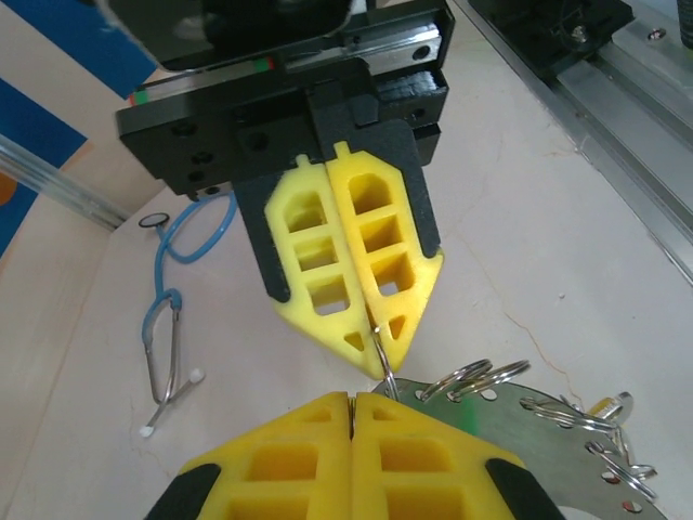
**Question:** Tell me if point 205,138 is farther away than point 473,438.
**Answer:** Yep

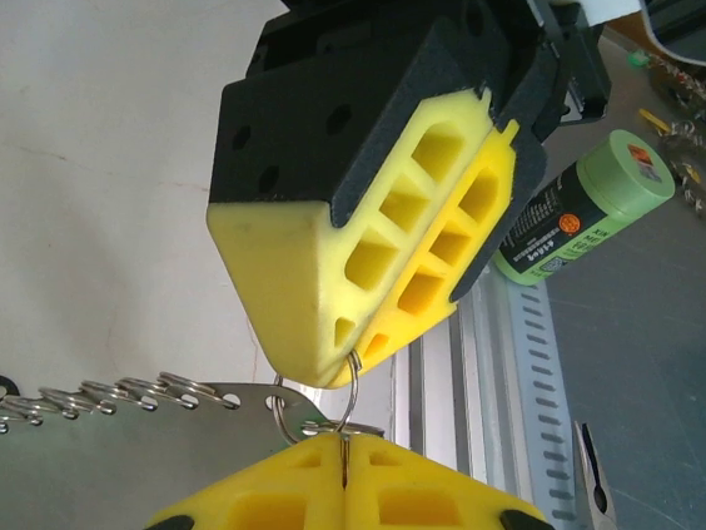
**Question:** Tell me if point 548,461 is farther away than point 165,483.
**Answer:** Yep

